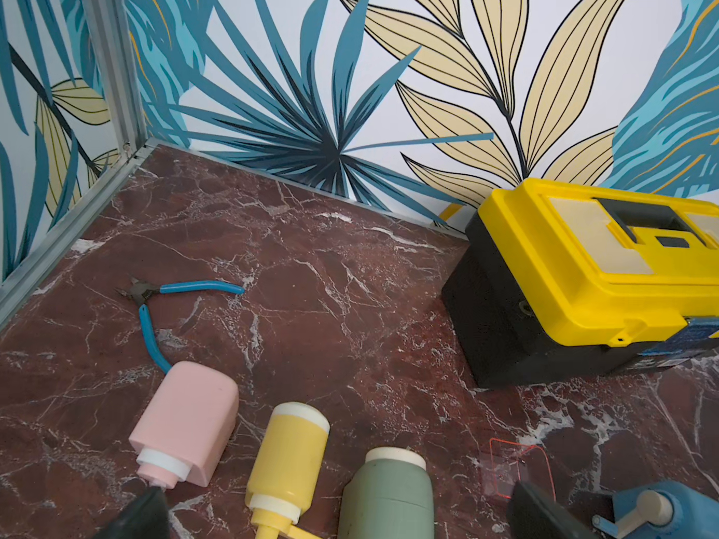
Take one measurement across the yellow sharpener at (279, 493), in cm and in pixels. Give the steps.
Actual span: about 4.6 cm
Edges: (246, 493), (313, 495)
Span in the image = sqrt((313 - 246)^2 + (495 - 493)^2) = 67 px
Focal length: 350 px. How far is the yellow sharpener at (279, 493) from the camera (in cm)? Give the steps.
Distance from the camera = focal length * actual span / span in the image = 350 * 4.6 / 67 = 24.0 cm
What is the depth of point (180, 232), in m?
0.440
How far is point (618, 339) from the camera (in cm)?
31.9
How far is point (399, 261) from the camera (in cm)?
51.0
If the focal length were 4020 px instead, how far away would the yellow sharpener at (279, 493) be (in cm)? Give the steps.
Distance from the camera = focal length * actual span / span in the image = 4020 * 4.6 / 67 = 276.0 cm
